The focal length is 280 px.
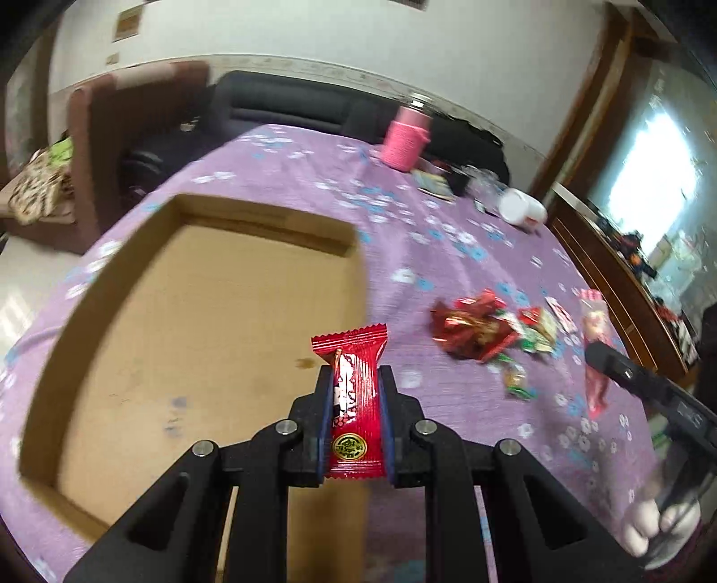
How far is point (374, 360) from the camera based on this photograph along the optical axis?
0.116 m

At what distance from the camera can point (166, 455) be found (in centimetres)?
11.6

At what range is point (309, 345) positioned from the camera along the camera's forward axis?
205mm

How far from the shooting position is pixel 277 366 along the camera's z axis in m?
0.185

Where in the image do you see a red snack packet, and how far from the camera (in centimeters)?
(354, 403), 10.1 centimeters

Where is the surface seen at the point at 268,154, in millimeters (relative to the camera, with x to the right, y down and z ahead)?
(-156, -261, 424)

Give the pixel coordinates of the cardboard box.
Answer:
(103, 287)

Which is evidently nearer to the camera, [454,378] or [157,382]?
[157,382]

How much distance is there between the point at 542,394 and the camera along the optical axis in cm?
24.5

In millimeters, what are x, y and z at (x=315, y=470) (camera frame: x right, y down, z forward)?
(-11, 45, 64)

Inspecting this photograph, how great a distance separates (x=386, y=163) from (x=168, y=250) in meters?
0.493

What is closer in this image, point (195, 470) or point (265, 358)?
point (195, 470)

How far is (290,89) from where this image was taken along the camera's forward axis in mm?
1112

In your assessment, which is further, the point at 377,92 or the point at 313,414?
the point at 377,92

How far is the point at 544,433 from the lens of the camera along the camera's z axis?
209mm

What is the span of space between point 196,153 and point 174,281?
4.077ft

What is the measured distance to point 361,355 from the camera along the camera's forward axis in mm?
118

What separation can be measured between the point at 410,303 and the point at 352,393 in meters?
0.181

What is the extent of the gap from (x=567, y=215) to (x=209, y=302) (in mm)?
1588
